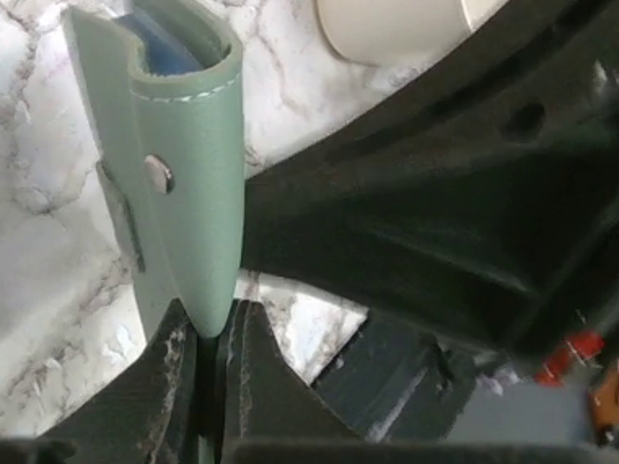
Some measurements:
Compute the depth of pixel (57, 259) in camera coordinates.
a) 13.6 inches
b) 4.3 inches
c) 6.3 inches
d) 9.3 inches
Answer:
d)
If I drew a straight line from pixel (191, 17) to pixel (523, 157), how long would it be?
a) 0.6 inches
b) 2.9 inches
c) 0.3 inches
d) 1.4 inches
Answer:
b)
what is distance of pixel (342, 181) to the camera
a) 23.6 inches
b) 46.3 inches
c) 6.2 inches
d) 12.1 inches
Answer:
c)
Give me the depth of pixel (430, 232).
a) 6.5 inches
b) 10.8 inches
c) 3.8 inches
Answer:
a)
